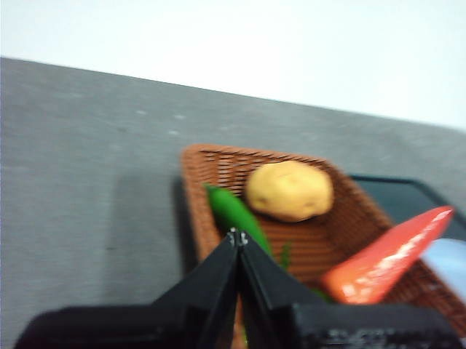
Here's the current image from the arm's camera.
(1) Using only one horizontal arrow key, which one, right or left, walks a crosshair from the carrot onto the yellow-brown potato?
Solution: left
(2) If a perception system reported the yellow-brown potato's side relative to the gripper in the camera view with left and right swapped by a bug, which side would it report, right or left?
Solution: left
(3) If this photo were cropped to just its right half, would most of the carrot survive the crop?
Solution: yes
